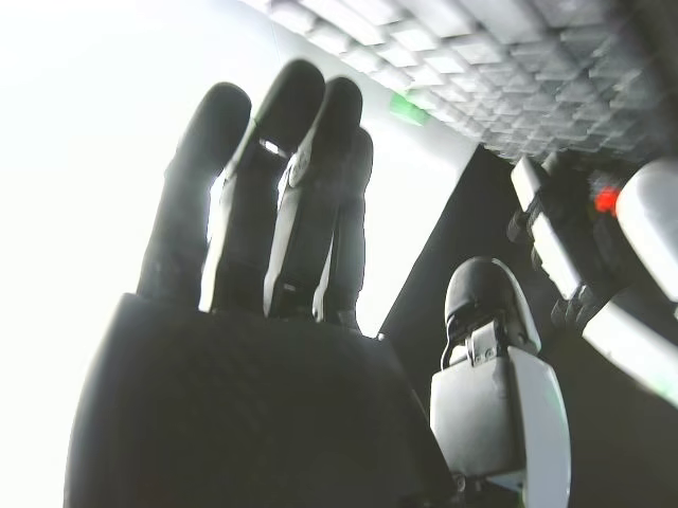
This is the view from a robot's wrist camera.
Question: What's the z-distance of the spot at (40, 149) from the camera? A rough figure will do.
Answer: ~31cm

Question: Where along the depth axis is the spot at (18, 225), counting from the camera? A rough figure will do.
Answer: ~32cm

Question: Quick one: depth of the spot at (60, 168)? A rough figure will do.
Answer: ~32cm

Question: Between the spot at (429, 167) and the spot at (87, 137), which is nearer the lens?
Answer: the spot at (87, 137)

